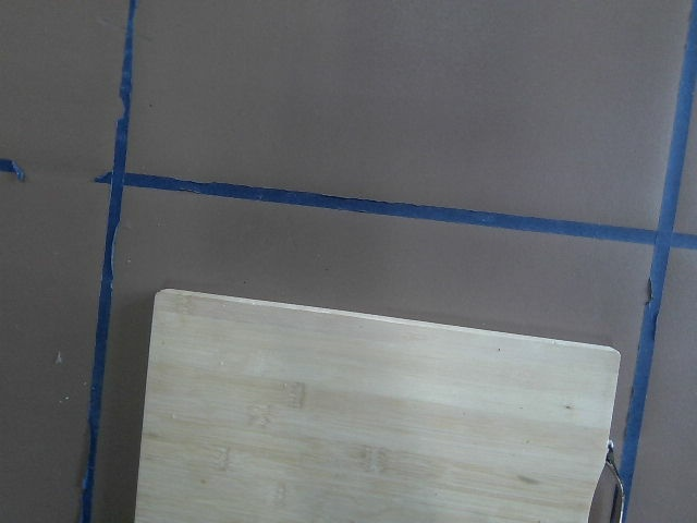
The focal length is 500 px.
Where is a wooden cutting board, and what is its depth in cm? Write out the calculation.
Location: (291, 413)
Endpoints: (145, 405), (604, 452)
Size in pixels = √((604 − 145)² + (452 − 405)²) = 461 px
Actual size ≈ 33.1 cm
Depth = focal length × actual size ÷ size in pixels = 500 × 33.1 ÷ 461 = 35.9 cm
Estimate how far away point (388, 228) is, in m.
0.37
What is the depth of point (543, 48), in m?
0.35
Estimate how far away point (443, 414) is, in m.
0.36
